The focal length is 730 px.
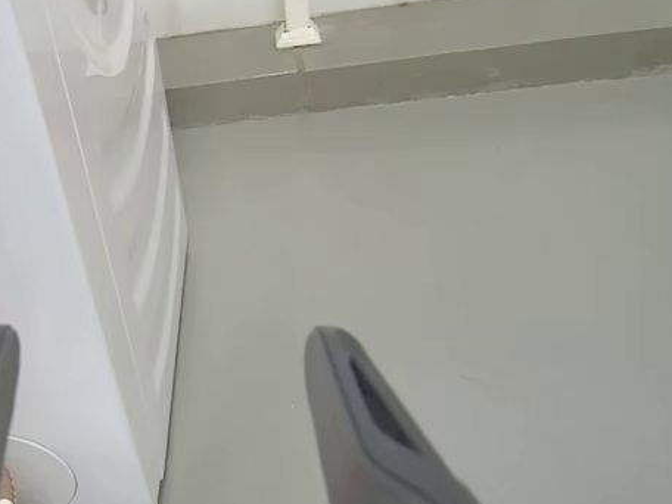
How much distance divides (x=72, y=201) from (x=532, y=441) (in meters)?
0.466

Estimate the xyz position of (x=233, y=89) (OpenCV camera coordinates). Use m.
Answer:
(-0.170, -0.271, 1.212)

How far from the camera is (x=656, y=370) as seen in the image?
75.7cm

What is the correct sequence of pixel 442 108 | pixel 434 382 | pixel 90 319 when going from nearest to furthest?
pixel 90 319 → pixel 434 382 → pixel 442 108

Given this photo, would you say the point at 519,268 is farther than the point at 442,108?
No

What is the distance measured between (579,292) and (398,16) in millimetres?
747

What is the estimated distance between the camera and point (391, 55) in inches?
49.20

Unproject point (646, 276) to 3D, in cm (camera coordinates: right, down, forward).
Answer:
(31.7, 2.7, 87.5)

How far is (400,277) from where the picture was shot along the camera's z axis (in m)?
0.887

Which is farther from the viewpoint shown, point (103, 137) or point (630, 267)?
point (630, 267)

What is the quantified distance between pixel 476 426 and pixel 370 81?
0.700 metres

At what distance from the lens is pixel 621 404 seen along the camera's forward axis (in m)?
0.723

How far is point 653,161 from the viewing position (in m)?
1.075

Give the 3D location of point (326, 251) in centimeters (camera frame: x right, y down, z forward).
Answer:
(-1.5, -0.1, 93.4)

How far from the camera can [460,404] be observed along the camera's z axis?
0.722 metres

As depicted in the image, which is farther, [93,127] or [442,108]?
[442,108]

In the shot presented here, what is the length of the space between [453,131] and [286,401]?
23.53 inches

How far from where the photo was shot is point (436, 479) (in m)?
0.082

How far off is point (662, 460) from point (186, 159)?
0.772m

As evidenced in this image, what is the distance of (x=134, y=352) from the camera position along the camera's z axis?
55.3 cm

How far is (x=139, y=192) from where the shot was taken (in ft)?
2.035

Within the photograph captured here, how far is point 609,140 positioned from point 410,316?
18.53 inches

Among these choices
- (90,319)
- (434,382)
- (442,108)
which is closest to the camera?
(90,319)
